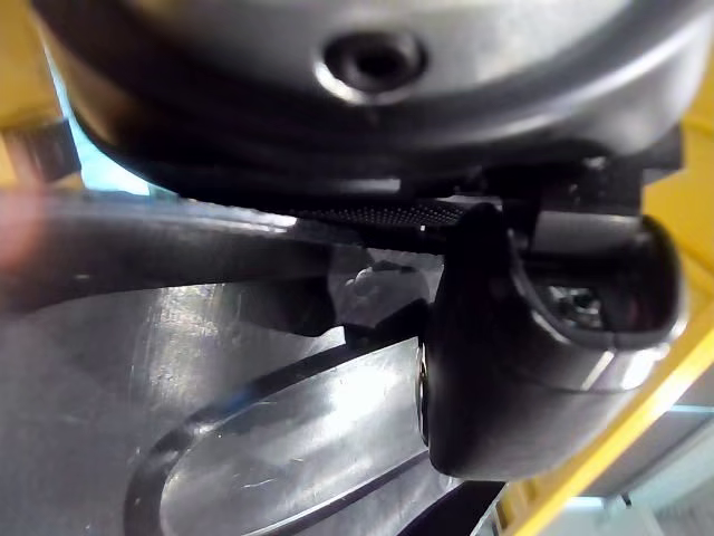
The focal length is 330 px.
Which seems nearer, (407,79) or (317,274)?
(407,79)

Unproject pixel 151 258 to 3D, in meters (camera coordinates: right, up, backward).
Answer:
(-0.043, 0.005, -0.065)

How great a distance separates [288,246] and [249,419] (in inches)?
2.39

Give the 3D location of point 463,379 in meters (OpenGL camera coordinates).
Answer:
(0.020, -0.021, -0.074)

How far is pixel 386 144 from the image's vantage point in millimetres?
49

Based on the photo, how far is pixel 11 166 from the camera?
0.074m

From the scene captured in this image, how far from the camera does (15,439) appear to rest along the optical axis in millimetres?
71

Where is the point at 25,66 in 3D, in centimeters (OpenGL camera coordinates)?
(-8.2, 5.2, -7.5)

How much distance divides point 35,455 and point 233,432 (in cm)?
4.5

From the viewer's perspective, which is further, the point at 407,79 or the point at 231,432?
the point at 231,432

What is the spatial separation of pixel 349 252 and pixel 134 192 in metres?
0.044

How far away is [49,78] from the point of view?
0.233 feet

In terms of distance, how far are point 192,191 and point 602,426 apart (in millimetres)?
90

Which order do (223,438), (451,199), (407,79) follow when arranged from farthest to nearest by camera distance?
(223,438) > (451,199) > (407,79)

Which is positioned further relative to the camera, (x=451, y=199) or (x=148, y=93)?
(x=451, y=199)

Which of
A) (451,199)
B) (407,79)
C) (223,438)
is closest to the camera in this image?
(407,79)

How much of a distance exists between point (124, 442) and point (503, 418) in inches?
3.60

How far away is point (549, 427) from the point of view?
6.5 cm

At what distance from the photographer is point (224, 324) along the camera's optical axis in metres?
0.080

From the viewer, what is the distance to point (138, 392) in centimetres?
8.0

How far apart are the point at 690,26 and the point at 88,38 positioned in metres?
0.072

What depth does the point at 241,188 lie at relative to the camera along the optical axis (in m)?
0.058

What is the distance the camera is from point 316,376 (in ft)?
0.343
